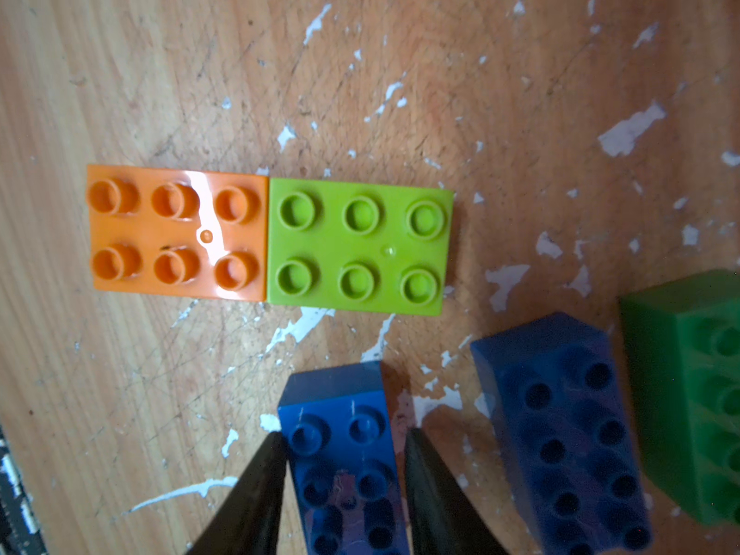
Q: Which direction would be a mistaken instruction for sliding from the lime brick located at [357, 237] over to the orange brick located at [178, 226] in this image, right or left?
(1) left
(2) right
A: (2) right
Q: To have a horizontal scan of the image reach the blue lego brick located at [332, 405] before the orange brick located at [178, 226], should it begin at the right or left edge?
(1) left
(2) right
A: (2) right
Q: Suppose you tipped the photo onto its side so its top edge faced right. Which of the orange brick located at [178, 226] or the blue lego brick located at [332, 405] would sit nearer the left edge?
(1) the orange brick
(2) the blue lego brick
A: (2) the blue lego brick
